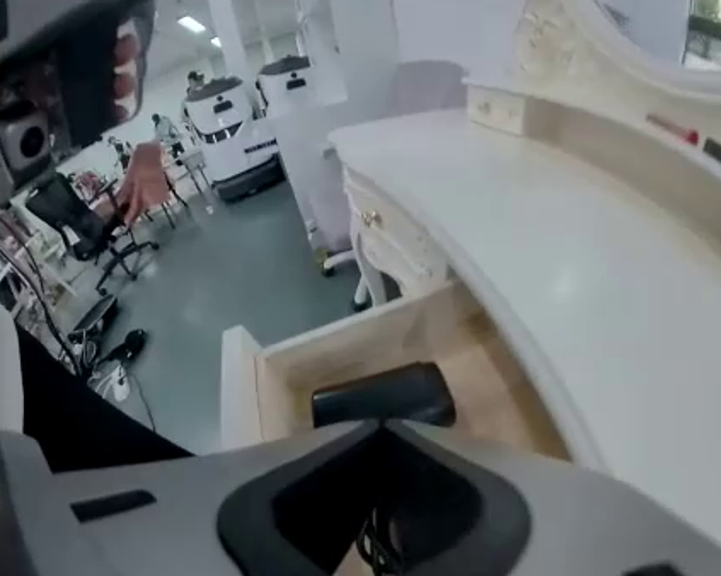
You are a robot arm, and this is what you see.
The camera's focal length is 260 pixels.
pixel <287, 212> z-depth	72.8 in
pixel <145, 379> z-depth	45.0 in
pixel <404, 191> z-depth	13.0 in
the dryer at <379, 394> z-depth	8.7 in
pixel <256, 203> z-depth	81.1 in
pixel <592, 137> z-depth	12.0 in
